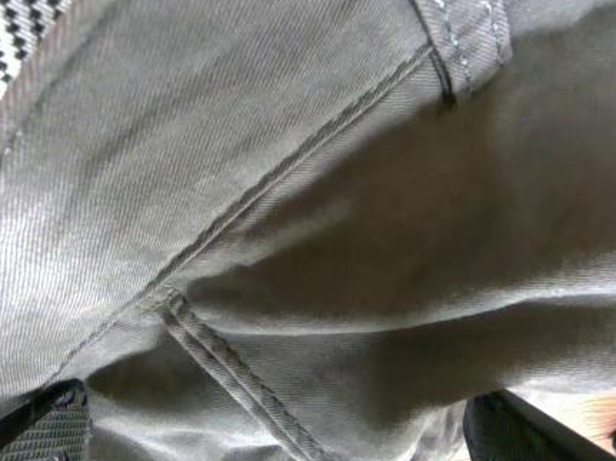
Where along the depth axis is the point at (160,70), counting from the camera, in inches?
Depth: 2.4 inches.
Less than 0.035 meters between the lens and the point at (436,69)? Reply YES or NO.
NO
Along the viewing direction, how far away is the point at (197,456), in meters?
Somewhere near 0.112 meters.
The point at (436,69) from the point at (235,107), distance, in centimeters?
That's roughly 3.4 centimeters.
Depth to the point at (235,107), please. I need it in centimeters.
The depth is 6.9 centimeters.
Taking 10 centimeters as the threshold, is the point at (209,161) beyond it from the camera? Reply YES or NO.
NO
